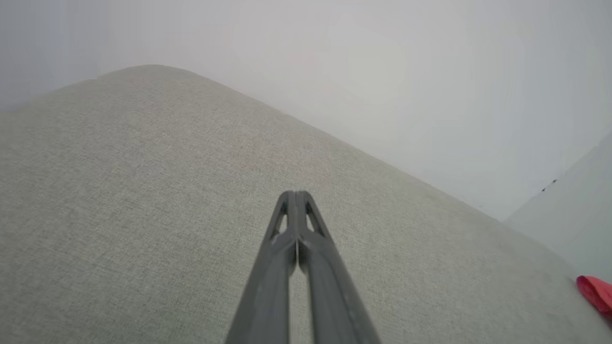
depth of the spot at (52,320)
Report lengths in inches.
5.5 inches
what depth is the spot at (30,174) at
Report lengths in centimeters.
18.9 centimeters
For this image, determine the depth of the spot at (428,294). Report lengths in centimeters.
27.3 centimeters
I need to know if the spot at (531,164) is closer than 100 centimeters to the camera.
yes
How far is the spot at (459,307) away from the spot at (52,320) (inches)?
13.5 inches
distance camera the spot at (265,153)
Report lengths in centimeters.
33.6 centimeters
